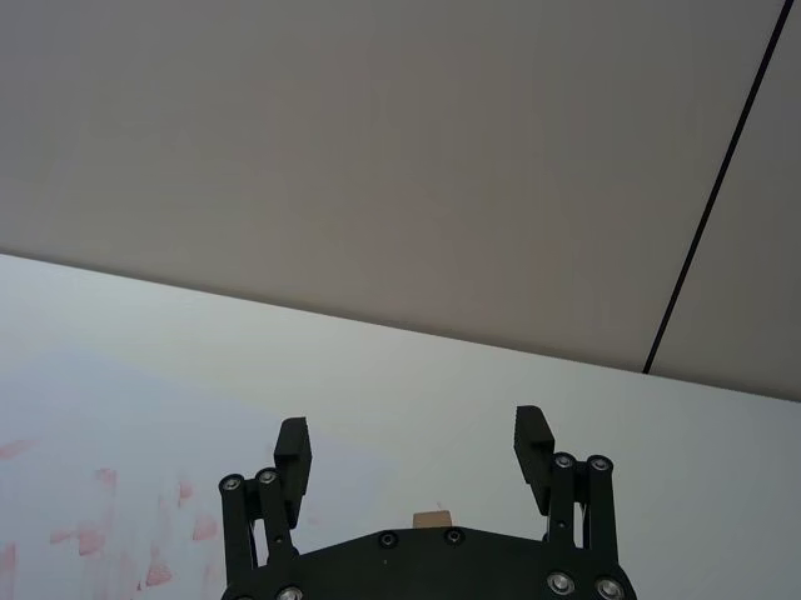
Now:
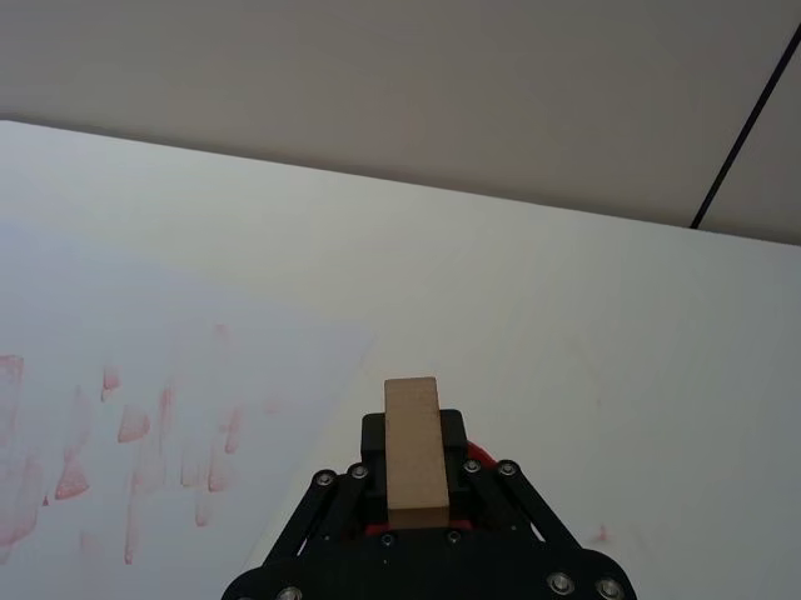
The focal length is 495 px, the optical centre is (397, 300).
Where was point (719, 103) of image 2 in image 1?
[648, 283]
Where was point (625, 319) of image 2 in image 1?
[590, 447]
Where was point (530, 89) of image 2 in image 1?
[510, 268]
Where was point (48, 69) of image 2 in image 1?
[139, 237]
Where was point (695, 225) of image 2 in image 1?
[646, 371]
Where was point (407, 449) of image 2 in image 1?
hidden
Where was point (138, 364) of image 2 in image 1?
[206, 477]
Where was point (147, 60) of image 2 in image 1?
[218, 235]
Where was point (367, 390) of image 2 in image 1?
[387, 502]
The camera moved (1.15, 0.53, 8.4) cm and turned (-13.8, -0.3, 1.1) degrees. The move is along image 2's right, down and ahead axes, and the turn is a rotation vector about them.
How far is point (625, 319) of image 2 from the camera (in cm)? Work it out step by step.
Same point in image 1: (590, 447)
Lens distortion: small
Without the rotation = (590, 447) rotated by (13.8, 0.3, -1.1) degrees = (587, 320)
Disparity in x = 587 - 625 = -38 px
Pixels from centre = 587 - 397 = 190 px
Depth = (focal length × move right - pixels from centre × move ahead) / disparity = (495 × 1.15 - 190 × 8.4) / (-38) = (569.25 - 1596) / (-38) = -1026.75 / (-38) = 27.0 cm
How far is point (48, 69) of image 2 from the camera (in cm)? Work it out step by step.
Same point in image 1: (139, 237)
Lens distortion: small
Without the rotation = (139, 237) rotated by (13.8, 0.3, -1.1) degrees = (124, 115)
Disparity in x = 124 - 48 = 76 px
Pixels from centre = 124 - 397 = -273 px
Depth = (focal length × move right - pixels from centre × move ahead) / disparity = (495 × 1.15 - (-273) × 8.4) / 76 = (569.25 - (-2293.2)) / 76 = 2862.45 / 76 = 37.7 cm
